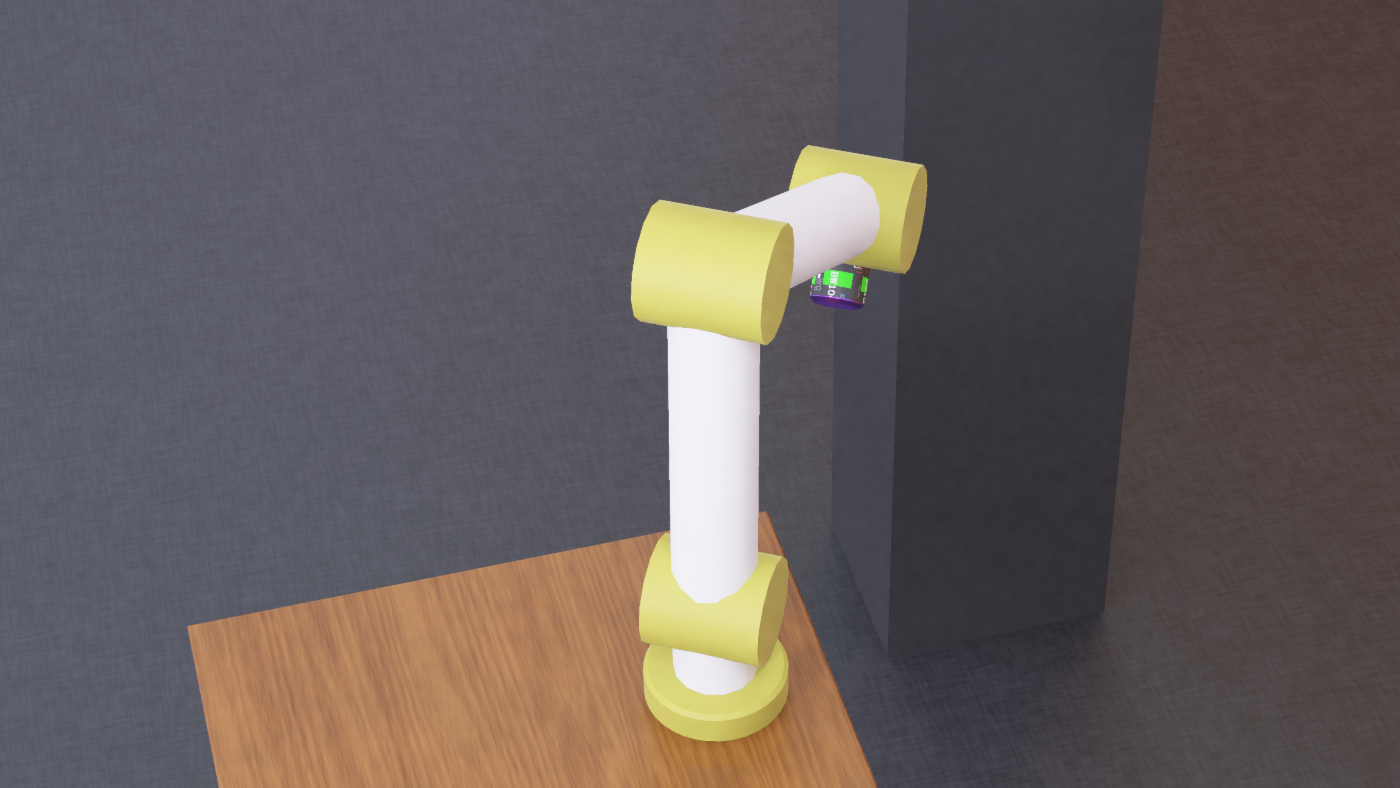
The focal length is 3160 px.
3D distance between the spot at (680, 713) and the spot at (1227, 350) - 1.98 m
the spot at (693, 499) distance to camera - 2.66 m
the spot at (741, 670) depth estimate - 2.80 m
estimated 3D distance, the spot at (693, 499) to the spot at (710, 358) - 0.16 m
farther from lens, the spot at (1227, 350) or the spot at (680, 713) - the spot at (1227, 350)
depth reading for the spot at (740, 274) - 2.49 m
